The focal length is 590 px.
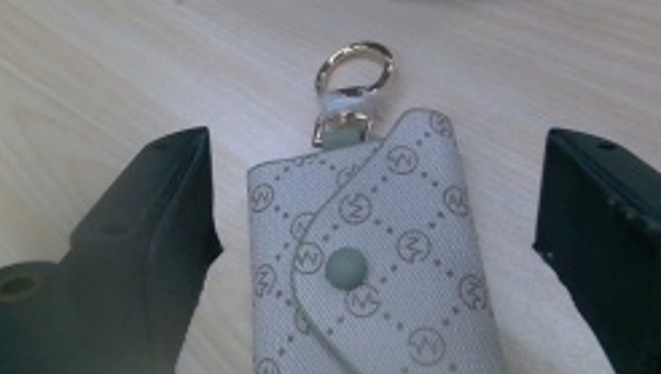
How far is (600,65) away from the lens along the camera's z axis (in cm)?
18.4

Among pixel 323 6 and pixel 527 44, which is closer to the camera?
pixel 527 44

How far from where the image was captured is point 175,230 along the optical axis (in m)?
0.082

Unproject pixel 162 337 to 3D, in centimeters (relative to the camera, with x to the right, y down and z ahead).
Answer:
(-2.2, 1.9, 7.8)

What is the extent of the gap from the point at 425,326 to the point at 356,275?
2.1 centimetres

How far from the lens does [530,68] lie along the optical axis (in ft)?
0.624

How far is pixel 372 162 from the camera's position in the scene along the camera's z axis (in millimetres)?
160

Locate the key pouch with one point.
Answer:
(377, 294)

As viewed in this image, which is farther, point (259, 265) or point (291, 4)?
point (291, 4)

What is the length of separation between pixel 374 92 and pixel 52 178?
0.127 m

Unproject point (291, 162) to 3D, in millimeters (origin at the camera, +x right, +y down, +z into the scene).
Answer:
(-12, -8, 176)

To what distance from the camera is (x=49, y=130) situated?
232 millimetres

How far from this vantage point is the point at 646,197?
0.077 metres

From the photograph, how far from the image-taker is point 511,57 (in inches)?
7.62

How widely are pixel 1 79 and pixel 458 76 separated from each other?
7.72 inches

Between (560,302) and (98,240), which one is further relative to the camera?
(560,302)

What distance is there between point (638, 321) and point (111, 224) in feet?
0.222

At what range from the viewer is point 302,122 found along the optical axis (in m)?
0.204
